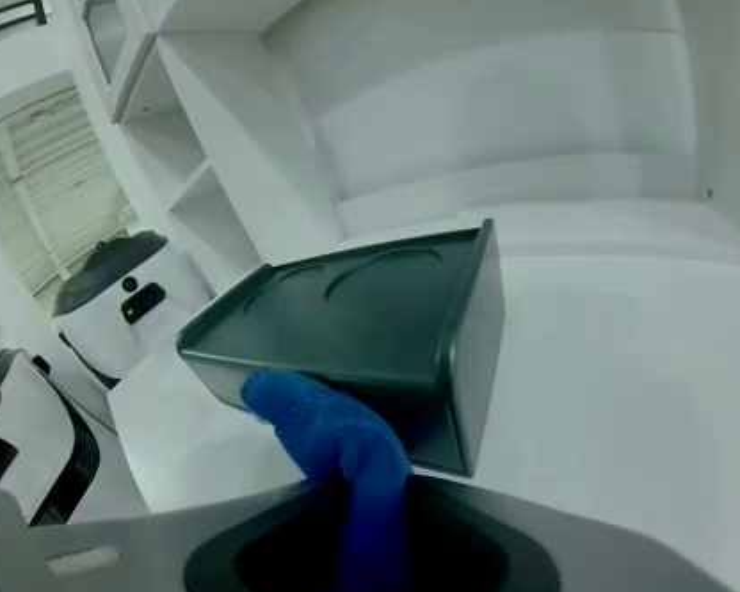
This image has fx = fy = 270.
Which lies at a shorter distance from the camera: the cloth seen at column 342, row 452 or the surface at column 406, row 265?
the cloth seen at column 342, row 452
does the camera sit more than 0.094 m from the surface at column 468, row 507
no
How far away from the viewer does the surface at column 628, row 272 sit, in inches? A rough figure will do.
8 in
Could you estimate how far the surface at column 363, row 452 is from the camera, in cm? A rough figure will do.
9 cm
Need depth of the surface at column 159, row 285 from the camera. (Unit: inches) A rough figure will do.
33 in
